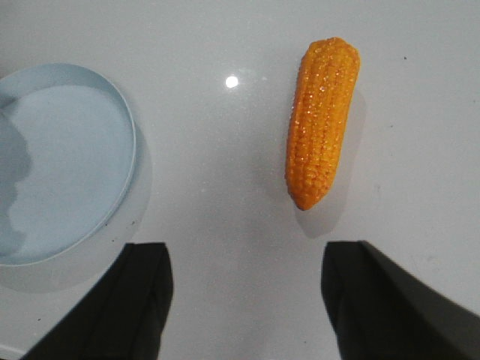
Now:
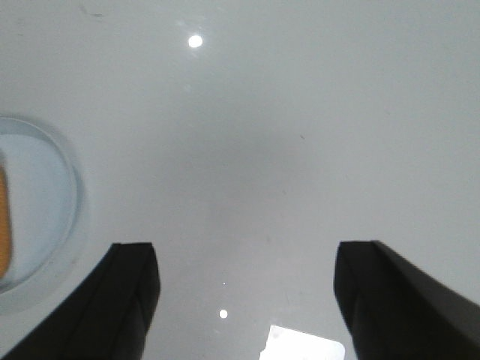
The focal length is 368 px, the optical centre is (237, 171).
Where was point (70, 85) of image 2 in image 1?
[125, 31]
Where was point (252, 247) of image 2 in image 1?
[352, 190]
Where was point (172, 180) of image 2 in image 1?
[244, 119]
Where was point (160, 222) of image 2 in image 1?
[232, 168]
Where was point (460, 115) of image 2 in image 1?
out of view
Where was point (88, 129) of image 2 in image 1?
[145, 73]
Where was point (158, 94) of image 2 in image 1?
[222, 30]
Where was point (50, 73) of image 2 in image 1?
[104, 21]
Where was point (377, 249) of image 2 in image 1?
on the gripper
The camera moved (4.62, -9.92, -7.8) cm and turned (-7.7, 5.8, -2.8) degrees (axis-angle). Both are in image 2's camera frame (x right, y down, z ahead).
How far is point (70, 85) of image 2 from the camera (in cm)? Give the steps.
Same point in image 1: (125, 31)
Lens distortion: small
Without the rotation = (125, 31) rotated by (7.7, -5.8, 2.8) degrees = (83, -43)
Disparity in y = -43 - 85 = -128 px
Pixels from centre = -43 - 171 = -214 px
Depth = (focal length · move down - pixels from centre · move ahead) / disparity = (368 · (-9.92) - (-214) · (-7.8)) / (-128) = (-3650.56 - 1669.2) / (-128) = -5319.76 / (-128) = 41.6 cm
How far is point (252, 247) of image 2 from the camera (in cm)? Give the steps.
Same point in image 1: (352, 190)
Lens distortion: small
Without the rotation = (352, 190) rotated by (7.7, -5.8, 2.8) degrees = (312, 145)
Disparity in y = 145 - 247 = -102 px
Pixels from centre = 145 - 171 = -26 px
Depth = (focal length · move down - pixels from centre · move ahead) / disparity = (368 · (-9.92) - (-26) · (-7.8)) / (-102) = (-3650.56 - 202.8) / (-102) = -3853.36 / (-102) = 37.8 cm
